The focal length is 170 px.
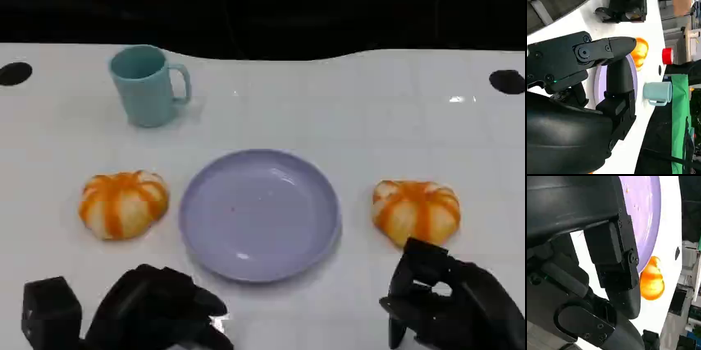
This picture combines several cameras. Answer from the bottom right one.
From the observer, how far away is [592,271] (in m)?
0.24

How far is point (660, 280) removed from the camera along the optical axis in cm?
36.4

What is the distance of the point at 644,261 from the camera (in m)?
0.33

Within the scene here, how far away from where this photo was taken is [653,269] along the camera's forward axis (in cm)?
36.3

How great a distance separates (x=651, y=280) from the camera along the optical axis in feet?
1.17

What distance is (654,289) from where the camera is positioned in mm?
361

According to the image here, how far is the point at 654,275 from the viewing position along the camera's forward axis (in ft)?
1.18

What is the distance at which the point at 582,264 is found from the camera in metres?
0.22
